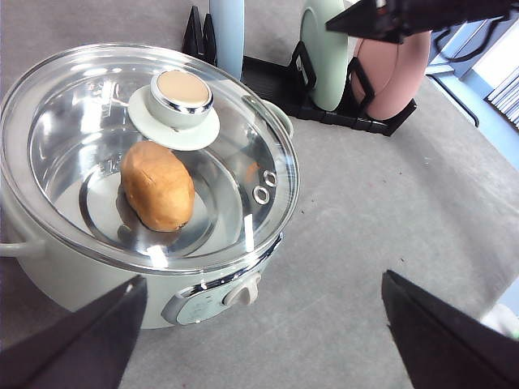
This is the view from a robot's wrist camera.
[request] With x increasing toward the image's left edge, which of the lid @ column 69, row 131 or the potato has the smaller x?
[reply] the potato
[request] After the lid and the potato trade places, the lid ends up on which side of where it started in the image, right or left?
[reply] right
